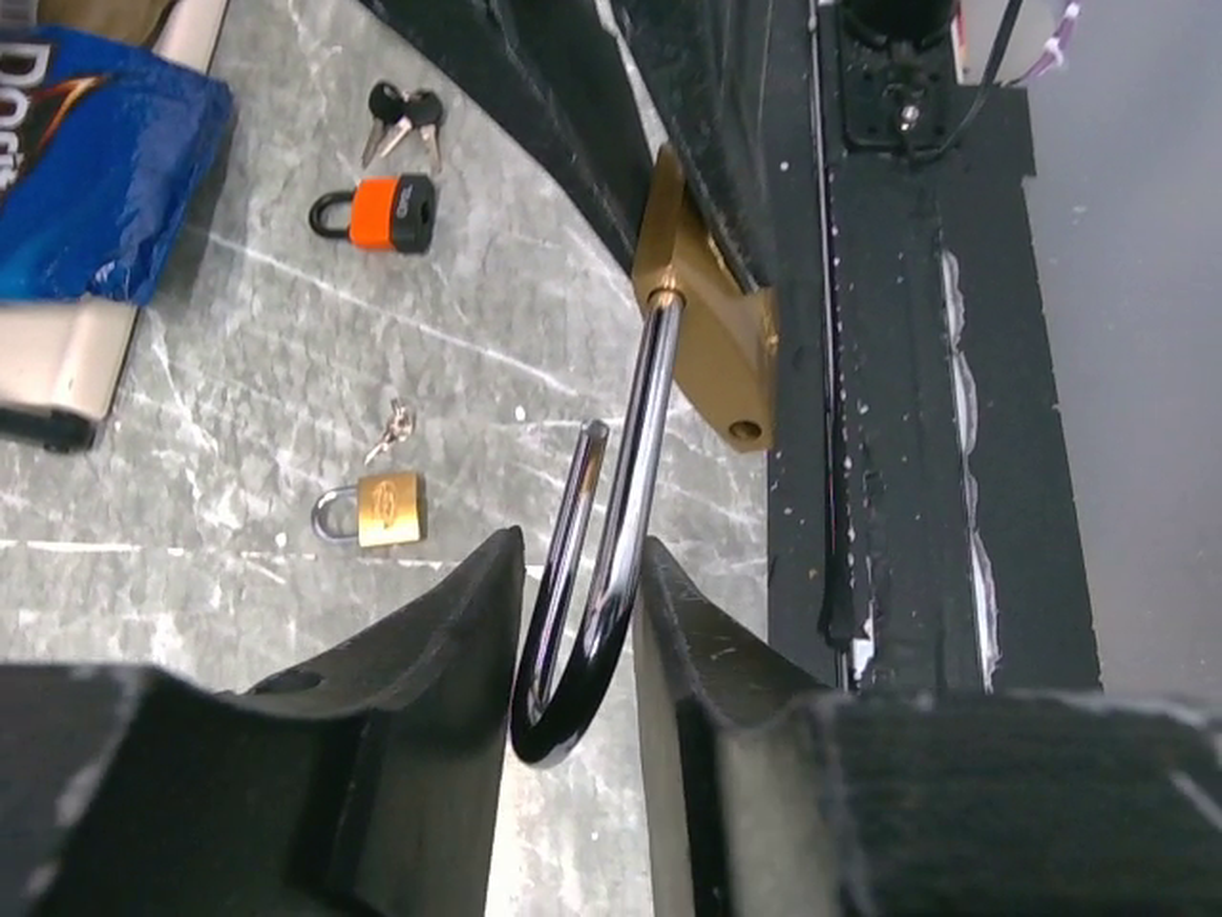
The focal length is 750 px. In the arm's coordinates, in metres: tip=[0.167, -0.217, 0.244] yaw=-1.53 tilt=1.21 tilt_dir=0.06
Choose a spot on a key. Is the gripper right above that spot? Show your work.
Key: at (388, 104)
Going straight down, the gripper lands at: (625, 649)
Offset right in the picture ≈ -0.146 m
Offset up in the picture ≈ 0.323 m
Picture right, in the arm's axes = (cos(yaw), sin(yaw)) = (cos(-1.53), sin(-1.53)) = (0.041, -0.999)
Picture up, in the arm's axes = (-sin(yaw), cos(yaw)) = (0.999, 0.041)
Move = offset right * picture right + offset up * picture up = -0.146 * (0.041, -0.999) + 0.323 * (0.999, 0.041) = (0.317, 0.159) m
New position = tip + move = (0.167, -0.217) + (0.317, 0.159) = (0.484, -0.058) m
Length of the move = sqrt(0.317^2 + 0.159^2) = 0.355 m
Lined up (within 0.02 m)? 0.355 >= 0.02, so no
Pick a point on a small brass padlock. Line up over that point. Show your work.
Small brass padlock: at (388, 497)
Going straight down, the gripper lands at: (625, 649)
Offset right in the picture ≈ -0.122 m
Offset up in the picture ≈ 0.075 m
Picture right, in the arm's axes = (cos(yaw), sin(yaw)) = (cos(-1.53), sin(-1.53)) = (0.041, -0.999)
Picture up, in the arm's axes = (-sin(yaw), cos(yaw)) = (0.999, 0.041)
Move = offset right * picture right + offset up * picture up = -0.122 * (0.041, -0.999) + 0.075 * (0.999, 0.041) = (0.070, 0.125) m
New position = tip + move = (0.167, -0.217) + (0.070, 0.125) = (0.237, -0.092) m
Length of the move = sqrt(0.070^2 + 0.125^2) = 0.143 m
Already lined up (within 0.02 m)? 0.143 >= 0.02, so no
